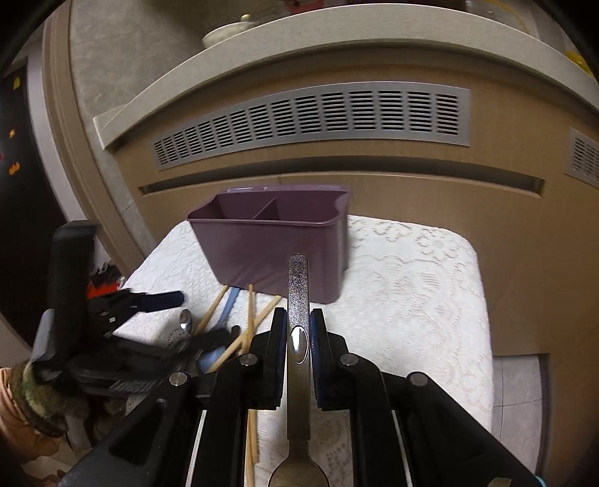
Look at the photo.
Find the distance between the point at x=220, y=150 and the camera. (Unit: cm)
35.1 centimetres
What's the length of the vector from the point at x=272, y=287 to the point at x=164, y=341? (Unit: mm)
164 millimetres
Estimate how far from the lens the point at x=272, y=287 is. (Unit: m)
0.266 metres
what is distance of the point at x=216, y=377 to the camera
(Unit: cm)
6.8 centimetres
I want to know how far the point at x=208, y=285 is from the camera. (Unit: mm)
318 millimetres
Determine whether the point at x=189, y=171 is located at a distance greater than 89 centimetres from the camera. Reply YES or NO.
NO
